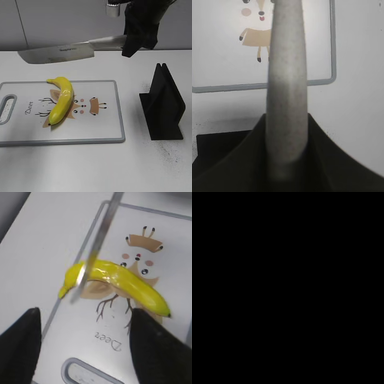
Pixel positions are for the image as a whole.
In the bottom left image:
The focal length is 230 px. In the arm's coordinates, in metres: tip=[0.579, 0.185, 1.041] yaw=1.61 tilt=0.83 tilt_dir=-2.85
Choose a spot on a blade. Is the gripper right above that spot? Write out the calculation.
Blade: pixel (101, 242)
Where the gripper would land: (128, 357)
Gap right in the picture ≈ -0.031 m
Gap up in the picture ≈ 0.190 m
Picture right, in the arm's axes = (cos(yaw), sin(yaw)) = (cos(1.61), sin(1.61)) = (-0.039, 0.999)
Picture up, in the arm's axes = (-sin(yaw), cos(yaw)) = (-0.999, -0.039)
Move = gap right × picture right + gap up × picture up = -0.031 × (-0.039, 0.999) + 0.190 × (-0.999, -0.039) = (-0.189, -0.038) m
Goal = tip + move = (0.579, 0.185) + (-0.189, -0.038) = (0.390, 0.147) m
Distance to move = √((-0.189)² + (-0.038)²) = 0.193 m
Lined up (within 0.02 m)? 0.193 ≥ 0.02, so no
